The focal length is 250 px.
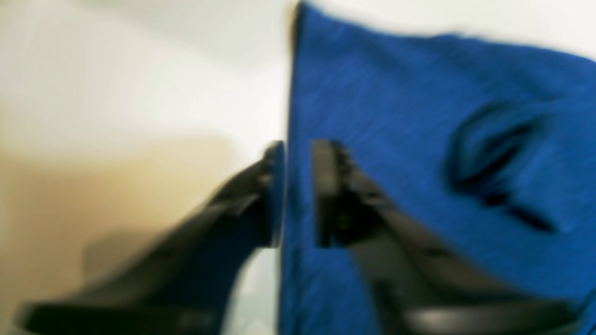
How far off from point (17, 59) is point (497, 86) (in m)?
0.329

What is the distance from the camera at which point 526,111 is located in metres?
0.206

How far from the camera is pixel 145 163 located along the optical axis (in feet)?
0.498

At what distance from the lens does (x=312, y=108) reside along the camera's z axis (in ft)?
0.572

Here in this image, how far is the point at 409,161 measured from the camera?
0.190 m

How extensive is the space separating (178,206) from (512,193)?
9.52 inches

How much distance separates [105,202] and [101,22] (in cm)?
10.8

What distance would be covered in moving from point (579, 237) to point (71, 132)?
0.380 m

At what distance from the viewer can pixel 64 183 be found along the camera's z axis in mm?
144

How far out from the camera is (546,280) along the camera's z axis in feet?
0.654

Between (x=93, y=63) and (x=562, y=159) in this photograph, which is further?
(x=562, y=159)

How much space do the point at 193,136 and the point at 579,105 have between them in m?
0.316

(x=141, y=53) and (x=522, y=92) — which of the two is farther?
(x=522, y=92)

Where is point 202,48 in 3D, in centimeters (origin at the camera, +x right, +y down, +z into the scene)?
(-6.4, -7.7, 16.0)

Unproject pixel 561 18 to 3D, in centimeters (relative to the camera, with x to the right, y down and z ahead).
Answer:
(21.7, -12.8, 20.6)

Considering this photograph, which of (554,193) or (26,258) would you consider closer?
(26,258)

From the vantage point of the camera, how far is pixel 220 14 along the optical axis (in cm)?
16.2

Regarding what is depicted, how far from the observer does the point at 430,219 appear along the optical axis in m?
0.187

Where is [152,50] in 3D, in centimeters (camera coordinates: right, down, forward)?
(-9.2, -7.4, 15.4)

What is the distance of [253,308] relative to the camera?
6.20 inches

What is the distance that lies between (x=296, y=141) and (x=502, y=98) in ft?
0.584
